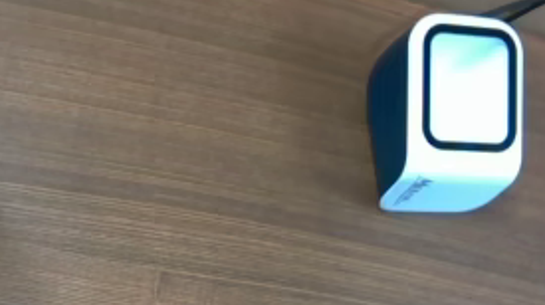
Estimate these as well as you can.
I wonder if the spot at pixel (4, 288) is further away from the camera than the spot at pixel (403, 56).
Answer: No
I wonder if the spot at pixel (12, 103) is further away from the camera than the spot at pixel (337, 127).
Answer: No
I wonder if the spot at pixel (131, 14) is further away from the camera than the spot at pixel (64, 173).
Answer: Yes
At what distance from the camera does the spot at pixel (528, 244) appear? A rough figure will do.
Answer: 21 inches
how far is the spot at pixel (131, 14) from the spot at pixel (528, 244) in real life
A rough figure will do.
Answer: 14 inches
